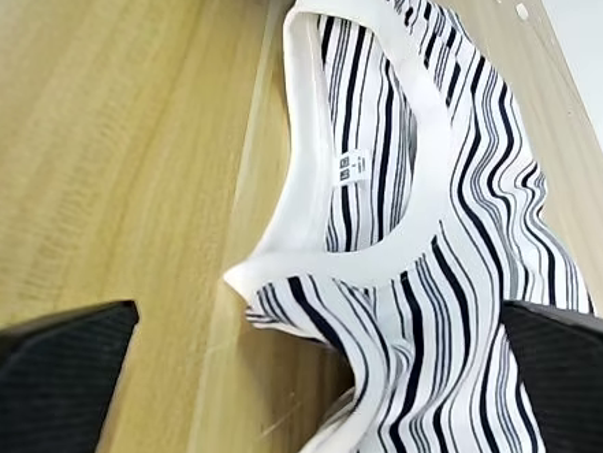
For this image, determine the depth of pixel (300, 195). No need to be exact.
20 cm
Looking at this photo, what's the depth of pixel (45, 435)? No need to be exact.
6 cm
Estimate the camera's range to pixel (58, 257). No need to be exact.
12 cm
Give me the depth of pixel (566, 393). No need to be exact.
7 cm
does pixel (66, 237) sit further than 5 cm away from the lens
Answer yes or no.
yes
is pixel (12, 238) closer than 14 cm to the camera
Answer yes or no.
yes
